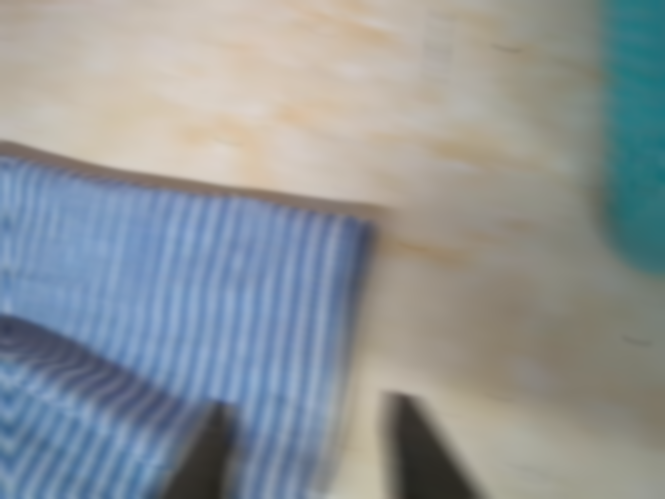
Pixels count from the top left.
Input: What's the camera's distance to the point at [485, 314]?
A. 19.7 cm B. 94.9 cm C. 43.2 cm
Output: A
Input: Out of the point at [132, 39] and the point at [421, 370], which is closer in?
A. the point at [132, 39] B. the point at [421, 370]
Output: B
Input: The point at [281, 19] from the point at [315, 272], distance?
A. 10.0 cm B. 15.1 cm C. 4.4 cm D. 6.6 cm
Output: B
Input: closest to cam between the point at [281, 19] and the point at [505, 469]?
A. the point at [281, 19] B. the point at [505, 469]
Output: B
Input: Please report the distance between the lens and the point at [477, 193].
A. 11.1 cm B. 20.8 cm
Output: B
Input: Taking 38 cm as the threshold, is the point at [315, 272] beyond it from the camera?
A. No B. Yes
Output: A
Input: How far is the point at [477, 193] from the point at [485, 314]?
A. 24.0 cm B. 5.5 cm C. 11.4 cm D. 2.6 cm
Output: B
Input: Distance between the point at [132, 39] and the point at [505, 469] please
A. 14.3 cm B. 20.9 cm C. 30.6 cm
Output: C
